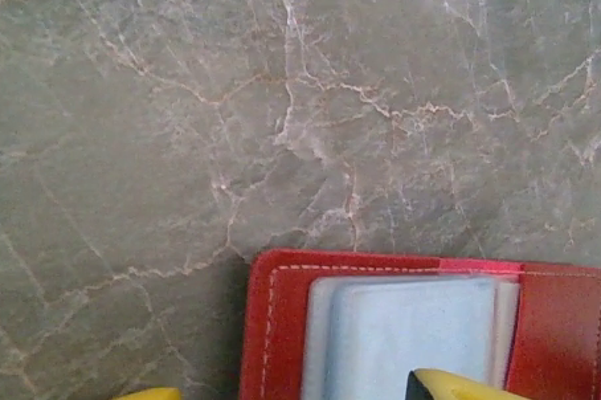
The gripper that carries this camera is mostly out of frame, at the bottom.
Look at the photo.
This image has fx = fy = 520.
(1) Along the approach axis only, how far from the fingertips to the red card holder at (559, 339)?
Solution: About 0.067 m
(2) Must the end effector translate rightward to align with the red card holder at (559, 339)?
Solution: Yes
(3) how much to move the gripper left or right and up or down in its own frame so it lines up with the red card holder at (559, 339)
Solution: 0.088 m right, 0.043 m down
